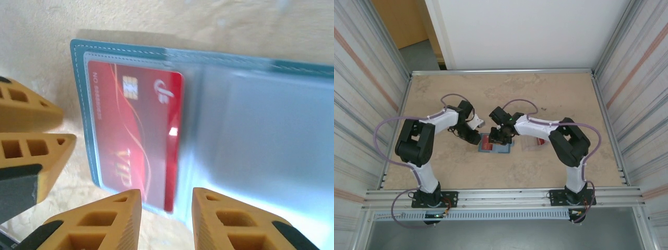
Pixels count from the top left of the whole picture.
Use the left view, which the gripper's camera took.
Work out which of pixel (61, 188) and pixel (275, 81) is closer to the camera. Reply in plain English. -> It's pixel (275, 81).
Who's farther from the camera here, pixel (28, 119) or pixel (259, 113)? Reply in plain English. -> The more distant is pixel (28, 119).
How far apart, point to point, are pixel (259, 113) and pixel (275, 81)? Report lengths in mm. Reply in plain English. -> It comes to 14 millimetres.
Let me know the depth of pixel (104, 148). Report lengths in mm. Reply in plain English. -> Roughly 129 millimetres from the viewpoint.
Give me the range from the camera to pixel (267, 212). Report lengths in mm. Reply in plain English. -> Pixel (267, 212) sits about 69 millimetres away.
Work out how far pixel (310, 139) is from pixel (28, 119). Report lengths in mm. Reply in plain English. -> They're about 152 millimetres apart.
